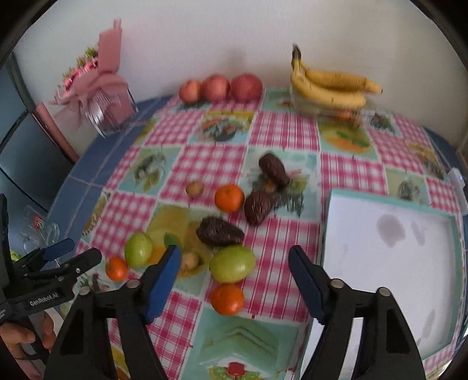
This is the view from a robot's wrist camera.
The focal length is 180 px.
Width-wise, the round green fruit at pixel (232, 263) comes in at 4.9 cm.
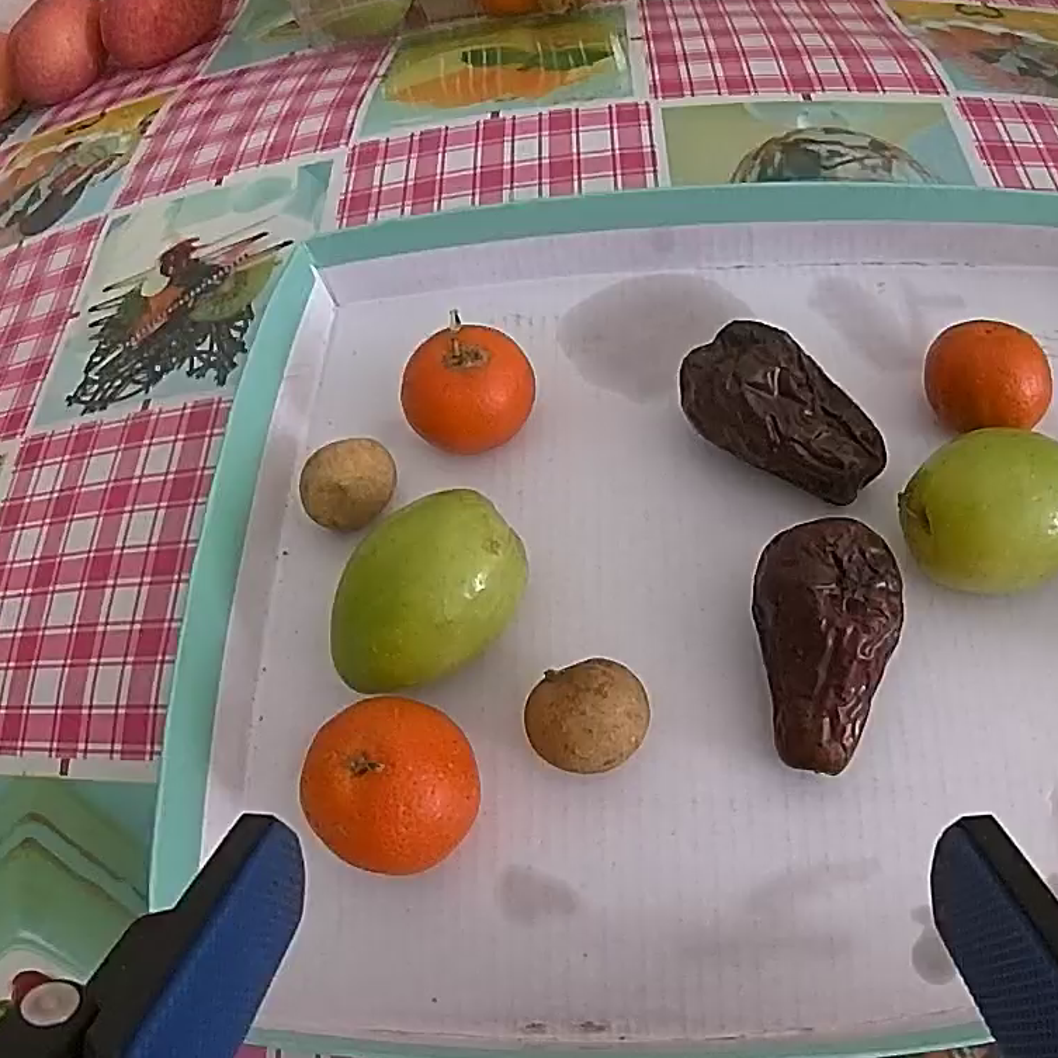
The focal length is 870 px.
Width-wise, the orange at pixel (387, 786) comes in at 3.9 cm.
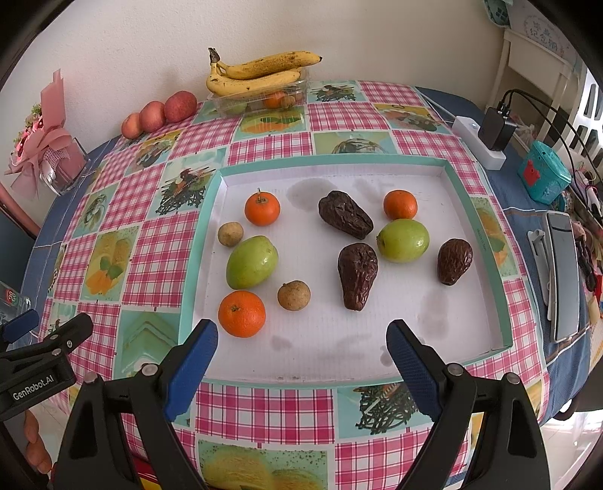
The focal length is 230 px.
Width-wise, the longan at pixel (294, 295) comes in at 2.8 cm.
